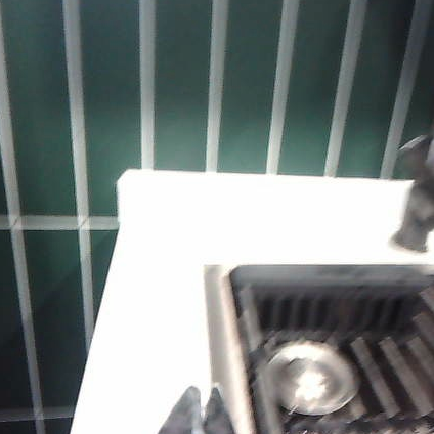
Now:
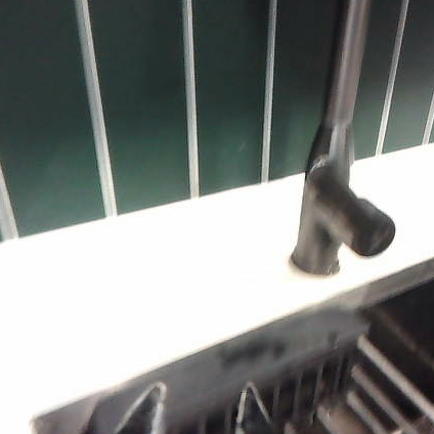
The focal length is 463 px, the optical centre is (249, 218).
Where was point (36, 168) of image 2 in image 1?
[235, 132]
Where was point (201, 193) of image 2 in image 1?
[335, 176]
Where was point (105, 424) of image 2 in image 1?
[241, 275]
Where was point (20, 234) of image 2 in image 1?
[218, 170]
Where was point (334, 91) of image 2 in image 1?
out of view
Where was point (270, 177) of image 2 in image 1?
[389, 178]
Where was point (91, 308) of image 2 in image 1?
[244, 230]
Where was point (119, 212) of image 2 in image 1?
[278, 172]
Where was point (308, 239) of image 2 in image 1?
[406, 221]
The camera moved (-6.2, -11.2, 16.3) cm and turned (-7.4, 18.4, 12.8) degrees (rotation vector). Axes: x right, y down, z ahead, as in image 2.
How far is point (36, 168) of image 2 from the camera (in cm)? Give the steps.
Same point in image 1: (235, 132)
Lens distortion: small
Corrected for the turn = (235, 132) rotated by (7.4, -18.4, -12.8) degrees = (48, 83)
Disparity in y = 83 - 168 = -85 px
Pixels from centre = 83 - 218 = -135 px
Depth = (focal length × move down - pixels from centre × move ahead) / disparity = (463 × (-11.2) - (-135) × 16.3) / (-85) = (-5185.6 - (-2200.5)) / (-85) = -2985.1 / (-85) = 35.1 cm
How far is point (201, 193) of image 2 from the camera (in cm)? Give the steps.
Same point in image 1: (335, 176)
Lens distortion: small
Corrected for the turn = (335, 176) rotated by (7.4, -18.4, -12.8) degrees = (168, 113)
Disparity in y = 113 - 193 = -80 px
Pixels from centre = 113 - 218 = -105 px
Depth = (focal length × move down - pixels from centre × move ahead) / disparity = (463 × (-11.2) - (-105) × 16.3) / (-80) = (-5185.6 - (-1711.5)) / (-80) = -3474.1 / (-80) = 43.4 cm
